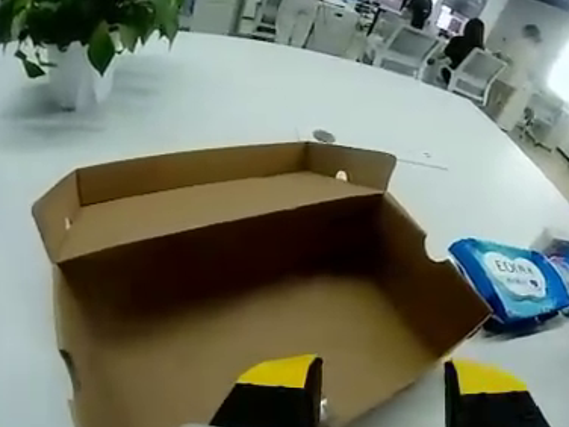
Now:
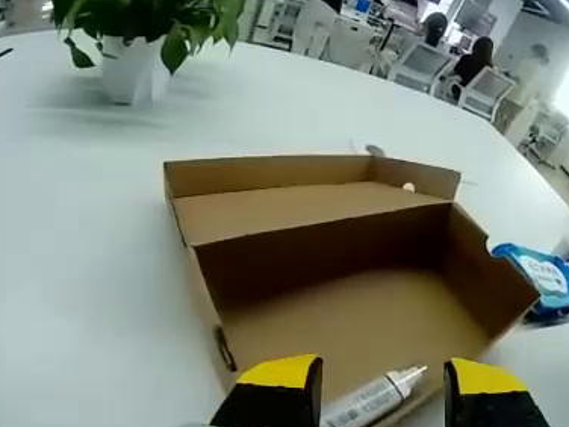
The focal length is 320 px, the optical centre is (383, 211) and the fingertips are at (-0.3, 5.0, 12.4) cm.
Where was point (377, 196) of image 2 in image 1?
[296, 188]
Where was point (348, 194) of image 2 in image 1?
[266, 188]
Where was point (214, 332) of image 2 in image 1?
[64, 356]
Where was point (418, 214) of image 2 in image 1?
[344, 208]
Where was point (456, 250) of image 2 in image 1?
[389, 252]
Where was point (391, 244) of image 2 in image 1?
[315, 246]
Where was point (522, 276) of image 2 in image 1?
[468, 284]
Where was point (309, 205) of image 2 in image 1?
[221, 203]
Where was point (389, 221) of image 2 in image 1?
[310, 218]
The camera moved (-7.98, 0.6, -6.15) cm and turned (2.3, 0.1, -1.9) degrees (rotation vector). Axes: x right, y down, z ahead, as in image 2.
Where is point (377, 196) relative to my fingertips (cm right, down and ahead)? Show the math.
Same point in image 1: (296, 188)
Lens distortion: small
With the camera's turn undone = (296, 188) rotated by (-2.3, -0.1, 1.9) degrees = (296, 198)
Parallax in x = 296 − 377 = -81 px
Pixels from centre = 296 − 383 = -87 px
Depth = (focal length × move right − pixels from centre × move ahead) / parallax = (320 × (-7.98) − (-87) × (-6.15)) / (-81) = (-2553.6 − 535.05) / (-81) = -3088.65 / (-81) = 38.1 cm
Right of the camera = (x − centre x) × depth / focal length = (377 − 383) × 38.1 / 320 = -0.7 cm
Down from the camera = (y − centre y) × depth / focal length = (196 − 211) × 38.1 / 320 = -1.8 cm
From the fingertips = (right, down, depth) − fingertips = (-0.7, -1.8, 38.1) − (-0.3, 5.0, 12.4) = (-0.4, -6.8, 25.7) cm
Between the fingers? no
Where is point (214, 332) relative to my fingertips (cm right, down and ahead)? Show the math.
Same point in image 1: (64, 356)
Lens distortion: too large to triangulate
Estimated depth ≈ 15.3 cm
Right of the camera ≈ -9.5 cm
Down from the camera ≈ 6.8 cm
From the fingertips = (right, down, depth) − fingertips = (-9.5, 6.8, 15.3) − (-0.3, 5.0, 12.4) = (-9.2, 1.8, 2.9) cm
Between the fingers? no
